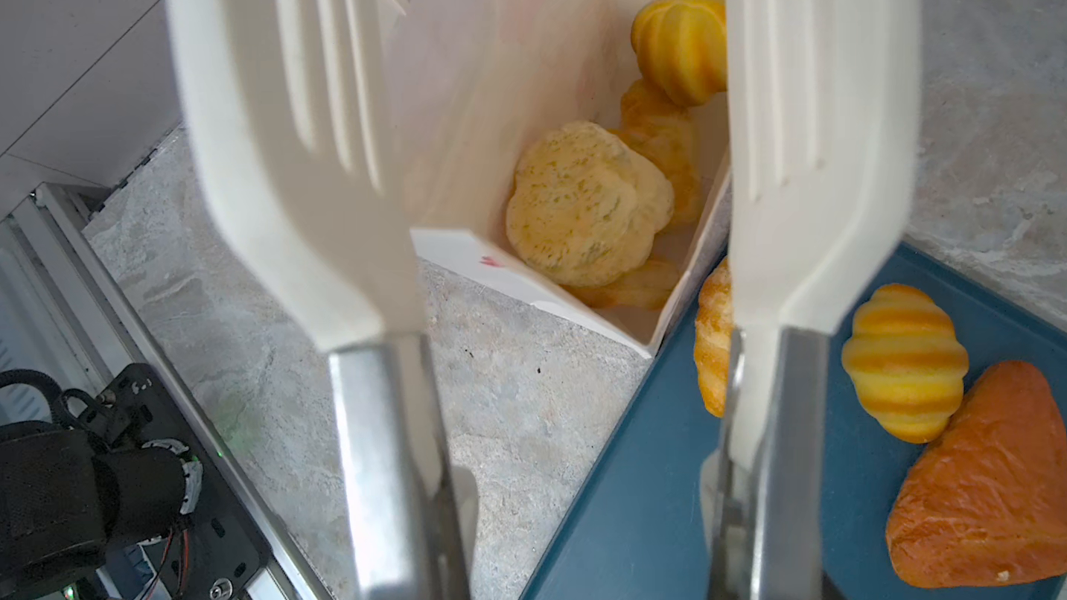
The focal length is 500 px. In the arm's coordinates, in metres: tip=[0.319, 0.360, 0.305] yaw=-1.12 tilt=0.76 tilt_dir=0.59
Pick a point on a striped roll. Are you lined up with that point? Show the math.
Striped roll: pixel (906, 363)
Going straight down, the gripper lands at: (641, 430)
Gap right in the image ≈ 0.164 m
Gap up in the image ≈ 0.038 m
Image right, in the arm's axes = (cos(yaw), sin(yaw)) = (cos(-1.12), sin(-1.12)) = (0.436, -0.900)
Image up, in the arm's axes = (-sin(yaw), cos(yaw)) = (0.900, 0.436)
Move = gap right · image right + gap up · image up = 0.164 · (0.436, -0.900) + 0.038 · (0.900, 0.436) = (0.106, -0.131) m
New position = tip + move = (0.319, 0.360) + (0.106, -0.131) = (0.425, 0.229) m
Distance to move = √(0.106² + (-0.131)²) = 0.169 m
Lined up (within 0.02 m)? 0.169 ≥ 0.02, so no
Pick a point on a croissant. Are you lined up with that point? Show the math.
Croissant: pixel (712, 356)
Going straight down, the gripper lands at: (641, 430)
Gap right in the image ≈ 0.050 m
Gap up in the image ≈ 0.046 m
Image right, in the arm's axes = (cos(yaw), sin(yaw)) = (cos(-1.12), sin(-1.12)) = (0.436, -0.900)
Image up, in the arm's axes = (-sin(yaw), cos(yaw)) = (0.900, 0.436)
Move = gap right · image right + gap up · image up = 0.050 · (0.436, -0.900) + 0.046 · (0.900, 0.436) = (0.063, -0.025) m
New position = tip + move = (0.319, 0.360) + (0.063, -0.025) = (0.382, 0.335) m
Distance to move = √(0.063² + (-0.025)²) = 0.068 m
Lined up (within 0.02 m)? 0.068 ≥ 0.02, so no
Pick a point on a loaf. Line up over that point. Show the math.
Loaf: pixel (988, 501)
Going straight down, the gripper lands at: (641, 430)
Gap right in the image ≈ 0.200 m
Gap up in the image ≈ -0.034 m
Image right, in the arm's axes = (cos(yaw), sin(yaw)) = (cos(-1.12), sin(-1.12)) = (0.436, -0.900)
Image up, in the arm's axes = (-sin(yaw), cos(yaw)) = (0.900, 0.436)
Move = gap right · image right + gap up · image up = 0.200 · (0.436, -0.900) + (-0.034) · (0.900, 0.436) = (0.057, -0.195) m
New position = tip + move = (0.319, 0.360) + (0.057, -0.195) = (0.376, 0.165) m
Distance to move = √(0.057² + (-0.195)²) = 0.203 m
Already lined up (within 0.02 m)? 0.203 ≥ 0.02, so no
